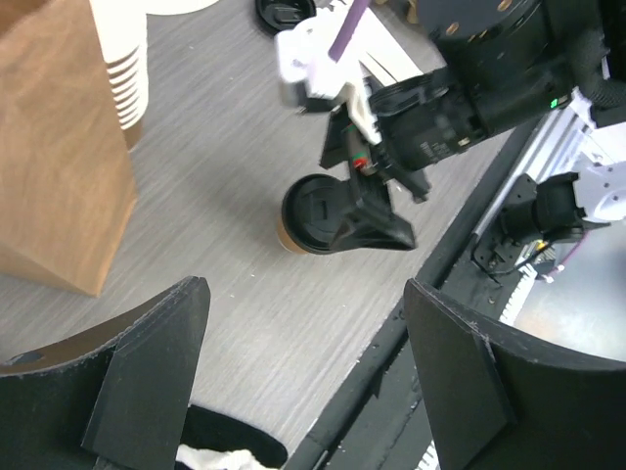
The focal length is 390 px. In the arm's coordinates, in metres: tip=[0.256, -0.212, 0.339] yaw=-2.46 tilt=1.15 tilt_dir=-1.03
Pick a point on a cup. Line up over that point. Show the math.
Cup: at (308, 214)
Where the gripper would land: (223, 319)
Gap right in the image ≈ 0.071 m
Gap up in the image ≈ 0.101 m
Image right, in the arm's axes = (cos(yaw), sin(yaw)) = (cos(-2.46), sin(-2.46)) = (-0.777, -0.630)
Image up, in the arm's axes = (-sin(yaw), cos(yaw)) = (0.630, -0.777)
Move = gap right × image right + gap up × image up = 0.071 × (-0.777, -0.630) + 0.101 × (0.630, -0.777) = (0.008, -0.123) m
New position = tip + move = (0.256, -0.212) + (0.008, -0.123) = (0.264, -0.335) m
Length of the move = √(0.008² + (-0.123)²) = 0.123 m
Lined up already (within 0.02 m)? 0.123 ≥ 0.02, so no
